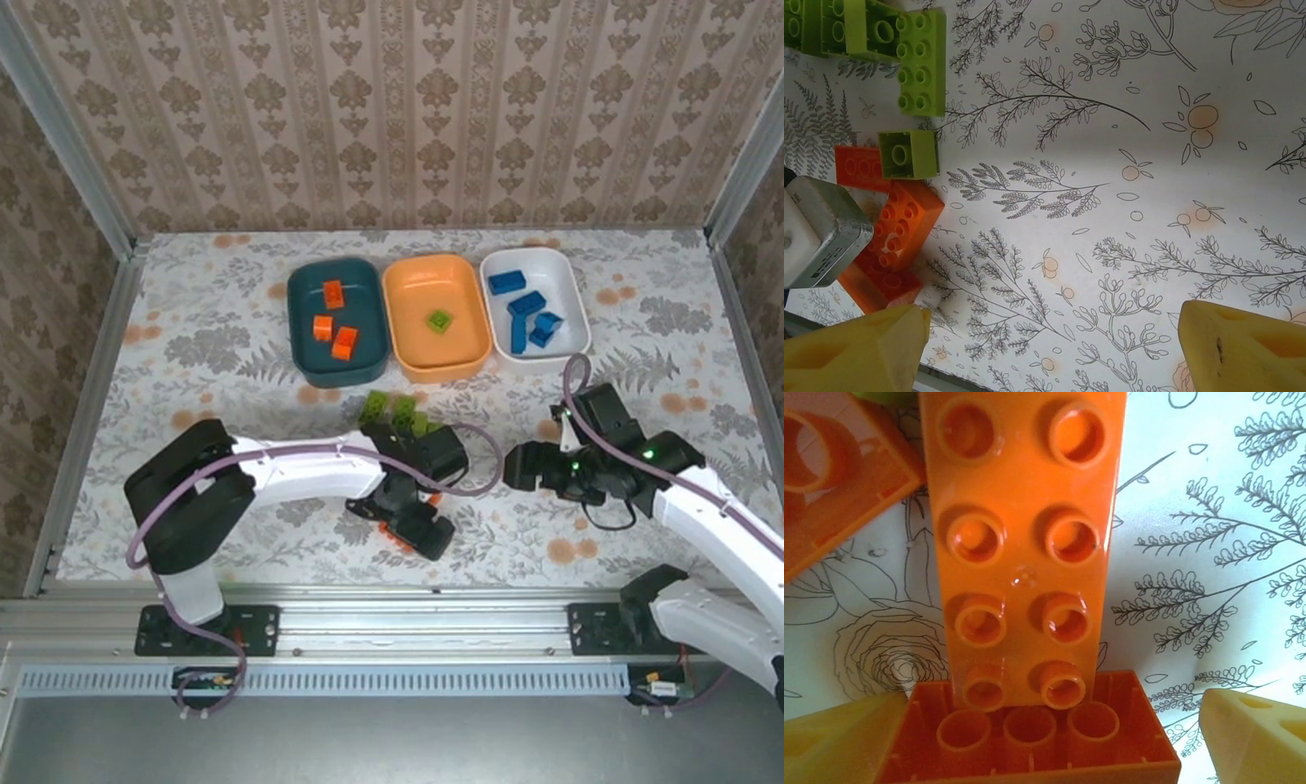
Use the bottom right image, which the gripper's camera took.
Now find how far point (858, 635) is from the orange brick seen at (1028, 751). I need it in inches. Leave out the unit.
2.1
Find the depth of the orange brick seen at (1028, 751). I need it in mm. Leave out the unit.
71
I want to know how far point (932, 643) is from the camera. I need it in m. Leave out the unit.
0.085
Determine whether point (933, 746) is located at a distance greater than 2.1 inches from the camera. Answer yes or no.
yes
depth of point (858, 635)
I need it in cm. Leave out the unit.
8.2
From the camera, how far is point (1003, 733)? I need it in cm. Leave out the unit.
7.7
